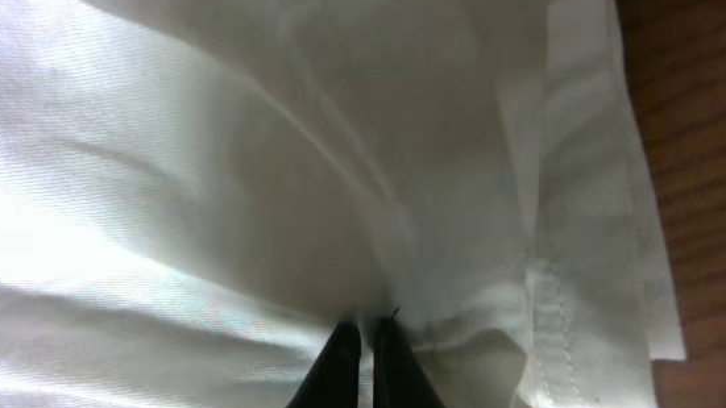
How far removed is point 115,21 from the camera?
0.079 m

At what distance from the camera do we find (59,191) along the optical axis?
0.303 ft

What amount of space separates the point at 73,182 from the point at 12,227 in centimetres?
2.2

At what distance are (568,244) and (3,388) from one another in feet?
0.491

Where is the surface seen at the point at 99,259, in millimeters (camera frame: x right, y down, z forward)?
(-61, 13, 100)

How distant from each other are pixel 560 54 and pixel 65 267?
116 mm

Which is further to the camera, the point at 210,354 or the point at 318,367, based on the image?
the point at 210,354

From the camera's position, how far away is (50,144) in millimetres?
89

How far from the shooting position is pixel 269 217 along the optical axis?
90mm

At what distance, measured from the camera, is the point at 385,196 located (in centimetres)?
8.6

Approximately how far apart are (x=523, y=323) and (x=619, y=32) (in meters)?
0.059

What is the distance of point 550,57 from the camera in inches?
2.85

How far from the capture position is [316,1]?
0.074 metres

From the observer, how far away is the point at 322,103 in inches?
3.14

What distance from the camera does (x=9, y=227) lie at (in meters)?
0.098

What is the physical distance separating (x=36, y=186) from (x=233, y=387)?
0.065 metres

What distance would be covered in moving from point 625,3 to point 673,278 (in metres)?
0.054

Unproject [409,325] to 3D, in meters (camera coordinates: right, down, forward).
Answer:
(0.010, 0.027, 0.095)

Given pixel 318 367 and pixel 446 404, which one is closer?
pixel 318 367

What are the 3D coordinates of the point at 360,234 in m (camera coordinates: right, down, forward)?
(0.000, 0.006, 0.090)
